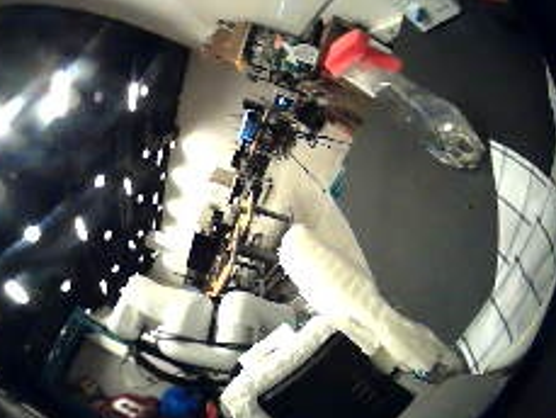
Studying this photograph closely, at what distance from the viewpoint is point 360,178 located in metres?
0.505

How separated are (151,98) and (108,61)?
73.77 inches

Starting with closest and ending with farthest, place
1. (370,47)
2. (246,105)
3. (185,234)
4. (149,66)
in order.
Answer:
(370,47)
(149,66)
(246,105)
(185,234)

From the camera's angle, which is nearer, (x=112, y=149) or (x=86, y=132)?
(x=86, y=132)

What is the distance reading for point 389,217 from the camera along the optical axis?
0.377 meters

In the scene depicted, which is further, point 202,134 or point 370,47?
point 202,134

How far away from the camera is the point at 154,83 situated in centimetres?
339.7

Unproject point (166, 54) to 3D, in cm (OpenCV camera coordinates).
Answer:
(-280.7, -418.4, 326.1)

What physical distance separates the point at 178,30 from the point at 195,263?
4.164m

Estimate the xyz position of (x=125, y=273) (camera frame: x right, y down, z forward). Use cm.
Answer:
(-533.2, 256.3, 503.8)

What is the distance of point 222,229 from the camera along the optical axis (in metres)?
2.520

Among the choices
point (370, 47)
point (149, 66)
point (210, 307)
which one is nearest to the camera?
point (370, 47)

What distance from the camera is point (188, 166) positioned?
602.6 centimetres

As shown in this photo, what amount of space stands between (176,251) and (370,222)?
26.142 ft

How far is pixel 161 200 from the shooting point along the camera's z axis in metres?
6.423

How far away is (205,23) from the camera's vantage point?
1.580m

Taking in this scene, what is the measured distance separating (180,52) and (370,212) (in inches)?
257.78

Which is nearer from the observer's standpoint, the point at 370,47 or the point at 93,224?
the point at 370,47

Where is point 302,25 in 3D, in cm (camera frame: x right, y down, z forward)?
(32.2, -157.7, 115.8)

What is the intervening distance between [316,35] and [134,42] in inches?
160.27

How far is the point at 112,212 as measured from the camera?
366.5 cm

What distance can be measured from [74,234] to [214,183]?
4.586 m

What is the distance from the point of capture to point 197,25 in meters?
1.725
